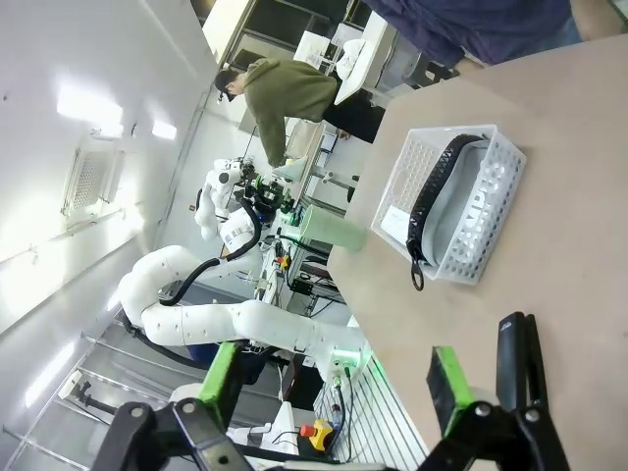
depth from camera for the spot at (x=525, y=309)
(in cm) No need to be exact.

36

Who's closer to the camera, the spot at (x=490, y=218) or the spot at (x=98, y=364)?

spot at (x=490, y=218)

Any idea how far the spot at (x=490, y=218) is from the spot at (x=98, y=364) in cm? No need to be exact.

376

